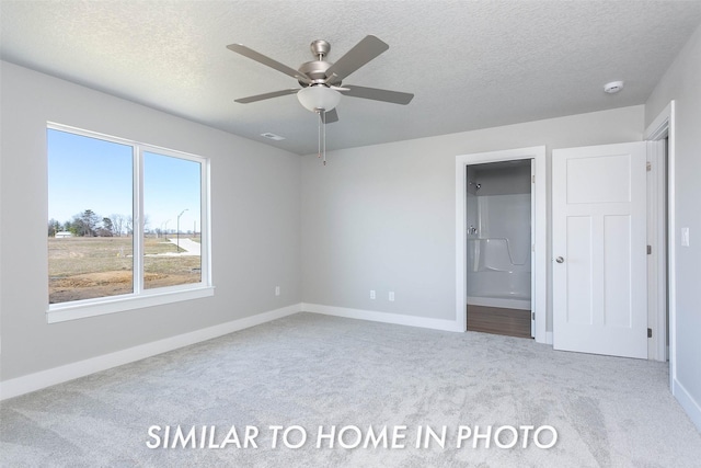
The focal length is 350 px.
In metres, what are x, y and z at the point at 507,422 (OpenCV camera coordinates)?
(0.97, 1.16, 2.14)

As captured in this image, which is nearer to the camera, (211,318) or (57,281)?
(57,281)

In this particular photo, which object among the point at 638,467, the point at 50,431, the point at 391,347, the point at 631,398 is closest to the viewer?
the point at 638,467

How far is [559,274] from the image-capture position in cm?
356

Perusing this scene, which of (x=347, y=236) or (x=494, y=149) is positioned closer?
(x=494, y=149)

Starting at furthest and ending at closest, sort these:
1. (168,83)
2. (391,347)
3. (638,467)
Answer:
(391,347) → (168,83) → (638,467)

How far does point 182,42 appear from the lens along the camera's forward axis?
2.24 meters

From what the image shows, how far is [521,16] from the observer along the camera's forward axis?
1.99 metres

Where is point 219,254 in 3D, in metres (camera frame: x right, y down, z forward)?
(-1.58, 0.25, 4.17)

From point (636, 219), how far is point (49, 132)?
523 cm

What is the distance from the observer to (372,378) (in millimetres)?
2809

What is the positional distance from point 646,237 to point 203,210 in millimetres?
4610

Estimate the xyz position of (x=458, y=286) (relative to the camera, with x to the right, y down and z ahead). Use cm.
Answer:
(133, 65, 426)

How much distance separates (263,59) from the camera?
1791 mm

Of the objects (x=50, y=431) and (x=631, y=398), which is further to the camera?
(x=631, y=398)

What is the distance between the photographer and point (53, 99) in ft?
9.05

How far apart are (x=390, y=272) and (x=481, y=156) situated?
6.17 feet

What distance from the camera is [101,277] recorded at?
316 centimetres

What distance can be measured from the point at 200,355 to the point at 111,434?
4.44 ft

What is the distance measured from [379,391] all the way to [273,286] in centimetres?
274

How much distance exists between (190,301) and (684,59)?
4698mm

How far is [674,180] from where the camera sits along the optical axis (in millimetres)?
2500

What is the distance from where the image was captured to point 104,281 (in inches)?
125
